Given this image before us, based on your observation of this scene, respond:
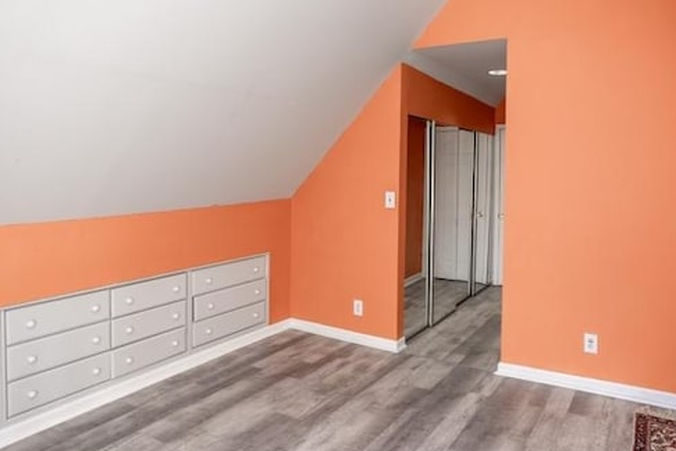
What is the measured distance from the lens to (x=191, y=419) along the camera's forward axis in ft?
9.89

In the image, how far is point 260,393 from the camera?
11.0ft

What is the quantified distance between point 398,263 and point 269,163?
1.22 meters

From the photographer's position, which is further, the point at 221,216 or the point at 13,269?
the point at 221,216

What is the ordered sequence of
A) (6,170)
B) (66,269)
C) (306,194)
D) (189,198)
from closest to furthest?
1. (6,170)
2. (66,269)
3. (189,198)
4. (306,194)

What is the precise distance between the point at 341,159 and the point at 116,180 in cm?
182

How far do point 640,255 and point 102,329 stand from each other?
10.5ft

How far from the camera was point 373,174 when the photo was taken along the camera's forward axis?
13.5 ft

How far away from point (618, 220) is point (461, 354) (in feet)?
4.97

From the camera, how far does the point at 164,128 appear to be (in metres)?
2.90

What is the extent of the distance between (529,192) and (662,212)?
762 millimetres

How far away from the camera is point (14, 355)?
2.76 m

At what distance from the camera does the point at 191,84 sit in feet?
9.04

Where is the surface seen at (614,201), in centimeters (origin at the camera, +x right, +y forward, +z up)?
(167, 324, 15)

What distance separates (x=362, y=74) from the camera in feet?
12.2

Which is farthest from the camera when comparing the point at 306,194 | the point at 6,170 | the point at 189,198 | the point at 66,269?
the point at 306,194

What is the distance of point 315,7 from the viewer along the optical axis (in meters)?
2.85

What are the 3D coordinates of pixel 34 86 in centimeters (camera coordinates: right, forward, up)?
(-122, 216, 56)

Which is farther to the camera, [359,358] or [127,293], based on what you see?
[359,358]

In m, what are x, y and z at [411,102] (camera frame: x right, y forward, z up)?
(0.56, 4.12, 0.95)

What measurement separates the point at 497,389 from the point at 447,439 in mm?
777

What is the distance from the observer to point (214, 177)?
11.9 ft

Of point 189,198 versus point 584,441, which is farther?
point 189,198
